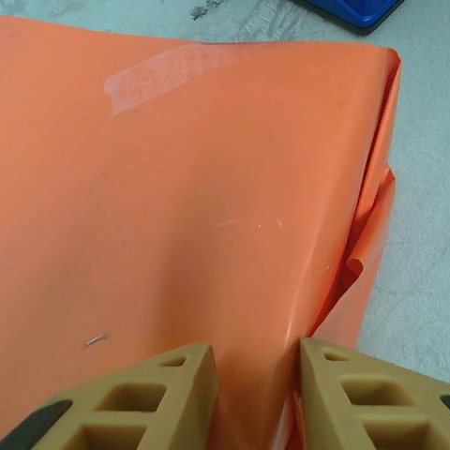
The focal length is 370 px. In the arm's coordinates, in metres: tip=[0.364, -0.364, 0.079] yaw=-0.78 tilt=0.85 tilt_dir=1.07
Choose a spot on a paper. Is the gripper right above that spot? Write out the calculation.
Paper: at (142, 206)
Spot straight below the gripper: (253, 355)
Error right in the image: about -0.031 m
Error up in the image: about 0.041 m
Image right, in the arm's axes = (cos(yaw), sin(yaw)) = (cos(-0.78), sin(-0.78)) = (0.711, -0.703)
Image up, in the arm's axes = (-sin(yaw), cos(yaw)) = (0.703, 0.711)
Move = error right * image right + error up * image up = -0.031 * (0.711, -0.703) + 0.041 * (0.703, 0.711) = (0.007, 0.051) m
Goal = tip + move = (0.364, -0.364) + (0.007, 0.051) = (0.371, -0.313) m
Length of the move = sqrt(0.007^2 + 0.051^2) = 0.051 m
Lined up (within 0.02 m)? 0.051 >= 0.02, so no
